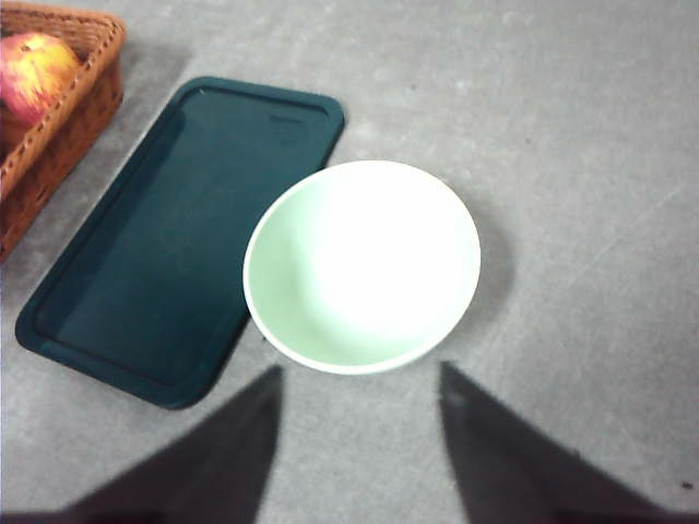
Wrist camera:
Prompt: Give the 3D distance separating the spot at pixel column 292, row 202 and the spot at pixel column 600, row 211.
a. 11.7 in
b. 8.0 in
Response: b

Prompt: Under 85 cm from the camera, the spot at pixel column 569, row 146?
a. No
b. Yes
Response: b

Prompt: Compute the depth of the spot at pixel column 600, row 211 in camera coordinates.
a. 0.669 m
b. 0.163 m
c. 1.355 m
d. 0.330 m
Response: d

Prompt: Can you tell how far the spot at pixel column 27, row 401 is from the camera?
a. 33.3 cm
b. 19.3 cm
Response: a

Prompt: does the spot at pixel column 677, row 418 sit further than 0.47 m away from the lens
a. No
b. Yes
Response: a

